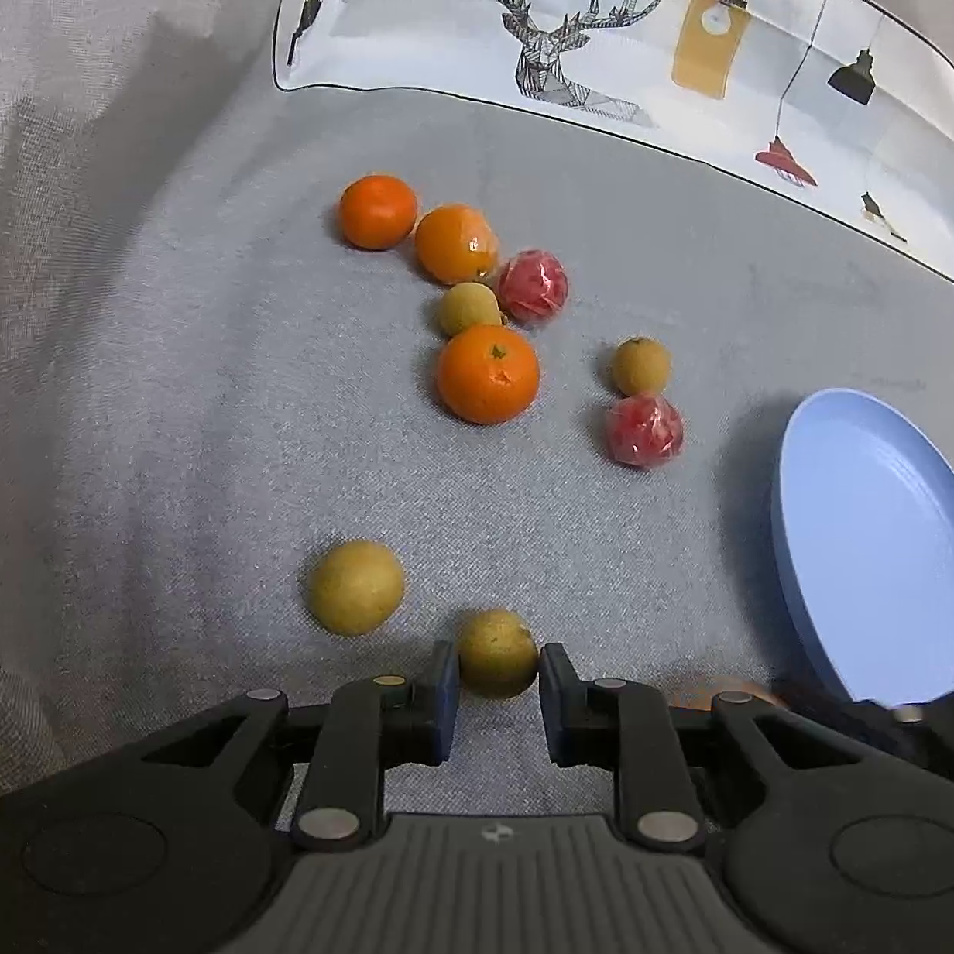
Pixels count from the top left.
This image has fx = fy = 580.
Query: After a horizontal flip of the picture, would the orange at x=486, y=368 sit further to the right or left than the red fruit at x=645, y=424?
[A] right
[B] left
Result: [A] right
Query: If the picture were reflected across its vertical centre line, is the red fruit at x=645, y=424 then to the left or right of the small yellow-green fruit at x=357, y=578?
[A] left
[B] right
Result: [A] left
